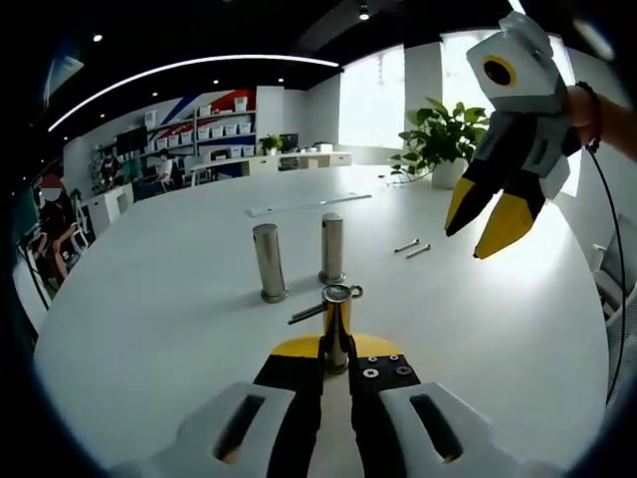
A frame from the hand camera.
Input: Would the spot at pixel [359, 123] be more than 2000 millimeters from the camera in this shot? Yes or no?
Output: yes
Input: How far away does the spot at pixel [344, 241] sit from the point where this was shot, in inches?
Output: 11.0 inches
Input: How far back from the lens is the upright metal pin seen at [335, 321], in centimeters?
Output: 9.5 centimeters
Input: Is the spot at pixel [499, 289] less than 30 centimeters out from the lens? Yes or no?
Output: yes
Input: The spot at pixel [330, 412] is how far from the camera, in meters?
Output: 0.089 meters
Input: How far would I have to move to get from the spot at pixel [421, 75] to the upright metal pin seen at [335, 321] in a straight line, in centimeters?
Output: 326.6 centimeters
